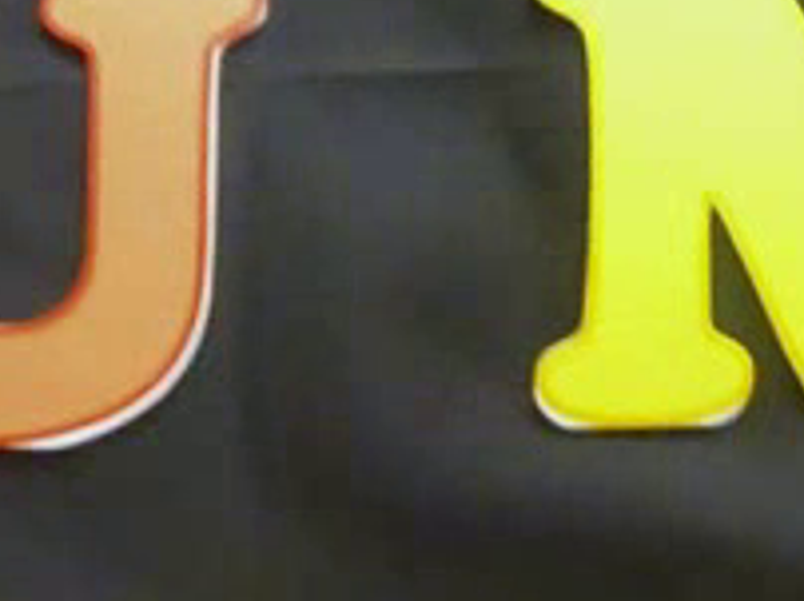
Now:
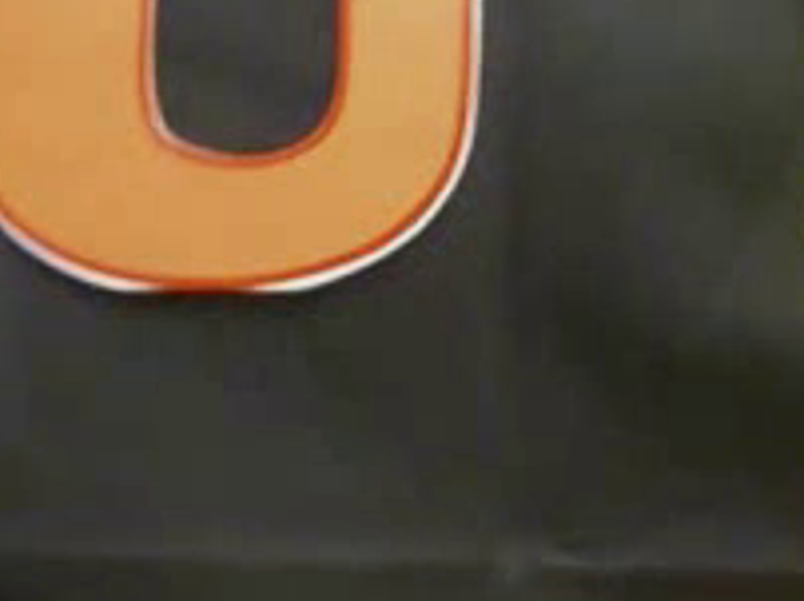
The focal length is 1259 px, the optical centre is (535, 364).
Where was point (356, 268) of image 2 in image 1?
[107, 427]
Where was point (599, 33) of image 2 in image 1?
[327, 201]
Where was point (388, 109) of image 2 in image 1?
[133, 278]
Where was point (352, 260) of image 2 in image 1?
[104, 420]
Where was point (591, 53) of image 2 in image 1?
[320, 220]
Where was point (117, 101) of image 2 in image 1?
out of view
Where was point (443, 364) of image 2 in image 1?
[186, 511]
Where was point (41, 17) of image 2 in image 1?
out of view
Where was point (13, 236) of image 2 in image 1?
out of view
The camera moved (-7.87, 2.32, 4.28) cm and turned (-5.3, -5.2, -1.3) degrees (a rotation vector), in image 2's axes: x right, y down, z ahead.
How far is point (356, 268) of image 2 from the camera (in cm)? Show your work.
In image 1: (107, 427)
Lens distortion: too large to triangulate
Depth by eye ≈ 59.6 cm
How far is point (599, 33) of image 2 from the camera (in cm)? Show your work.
In image 1: (327, 201)
Lens distortion: too large to triangulate
Depth by eye ≈ 57.4 cm
